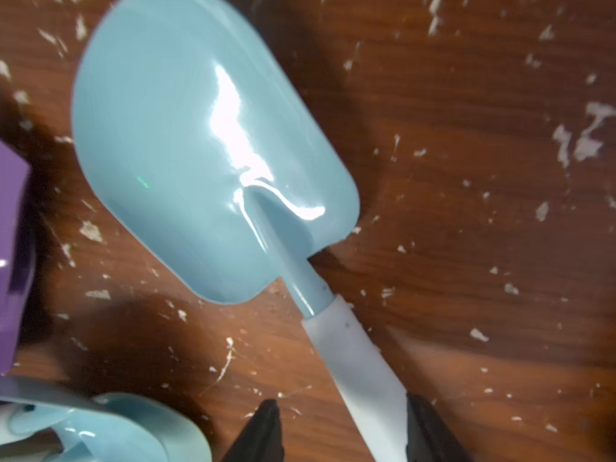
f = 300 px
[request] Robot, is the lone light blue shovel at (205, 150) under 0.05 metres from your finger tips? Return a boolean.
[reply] False
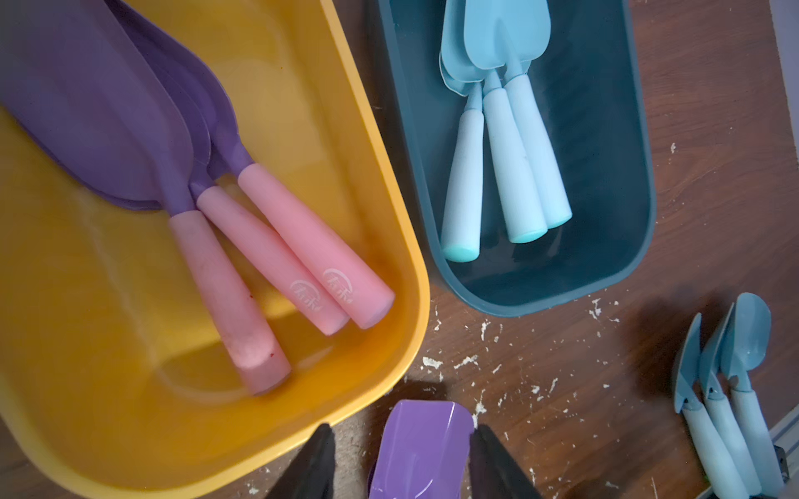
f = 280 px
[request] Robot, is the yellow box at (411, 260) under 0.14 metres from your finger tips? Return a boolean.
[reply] True
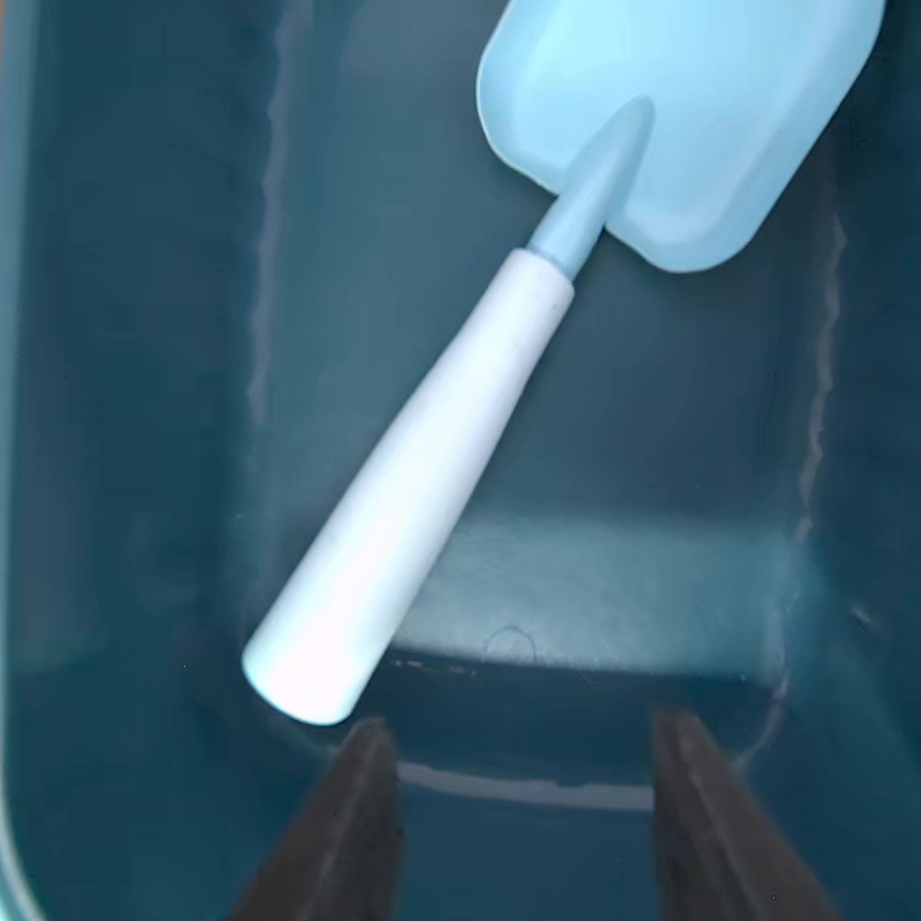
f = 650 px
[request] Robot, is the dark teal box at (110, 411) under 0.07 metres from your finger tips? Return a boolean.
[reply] False
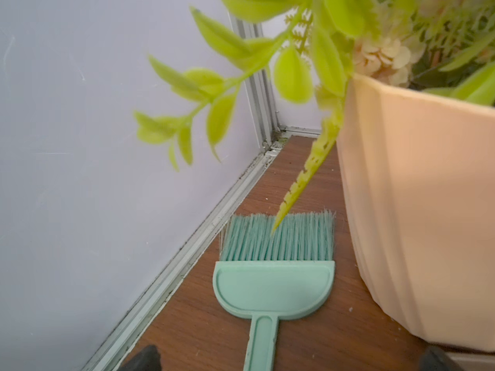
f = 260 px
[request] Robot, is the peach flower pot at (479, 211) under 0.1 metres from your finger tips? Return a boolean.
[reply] True
